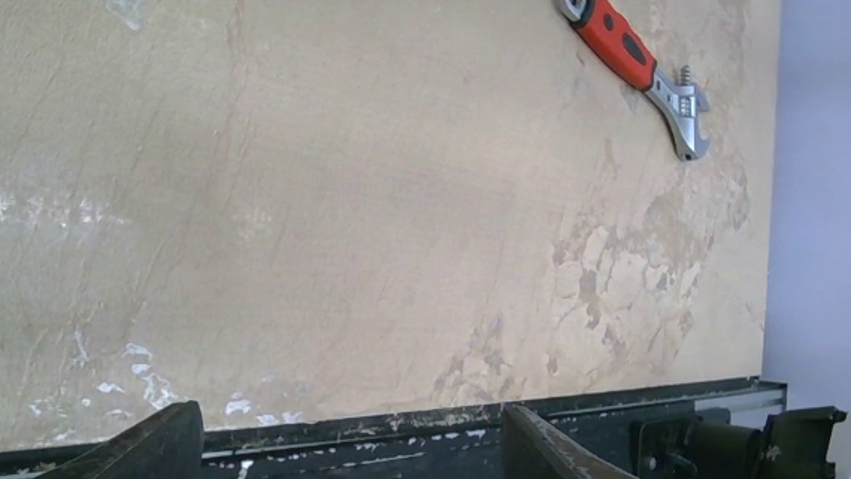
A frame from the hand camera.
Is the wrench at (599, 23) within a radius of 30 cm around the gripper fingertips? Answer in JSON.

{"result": false}

